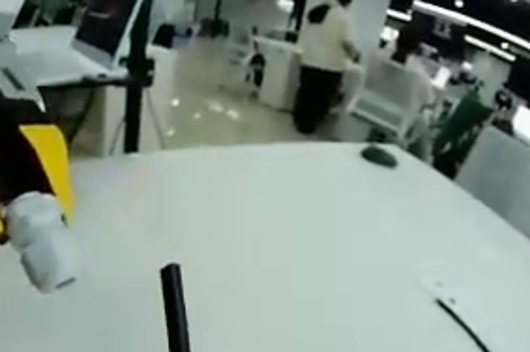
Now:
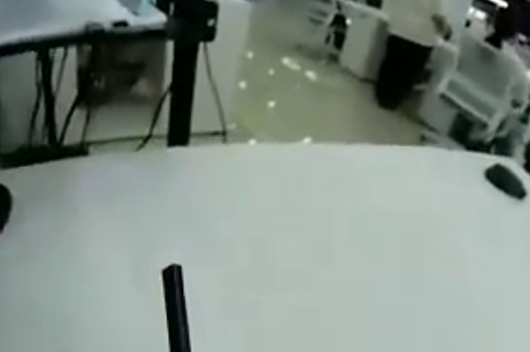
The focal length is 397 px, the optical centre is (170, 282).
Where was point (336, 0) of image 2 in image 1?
[253, 40]
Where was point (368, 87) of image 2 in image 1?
[286, 117]
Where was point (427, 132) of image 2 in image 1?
hidden
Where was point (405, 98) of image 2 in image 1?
[321, 121]
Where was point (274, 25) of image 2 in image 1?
[197, 70]
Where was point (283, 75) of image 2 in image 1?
[208, 118]
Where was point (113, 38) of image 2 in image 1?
[97, 83]
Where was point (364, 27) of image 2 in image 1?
[280, 61]
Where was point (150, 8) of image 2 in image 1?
[119, 65]
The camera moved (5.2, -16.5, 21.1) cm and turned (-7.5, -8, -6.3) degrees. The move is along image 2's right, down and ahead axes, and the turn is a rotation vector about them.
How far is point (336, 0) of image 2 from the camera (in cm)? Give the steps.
Match in image 1: (253, 40)
Lens distortion: too large to triangulate
Depth: about 324.6 cm
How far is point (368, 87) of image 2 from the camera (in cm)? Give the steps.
Match in image 1: (286, 117)
Lens distortion: too large to triangulate
Depth: about 322.0 cm
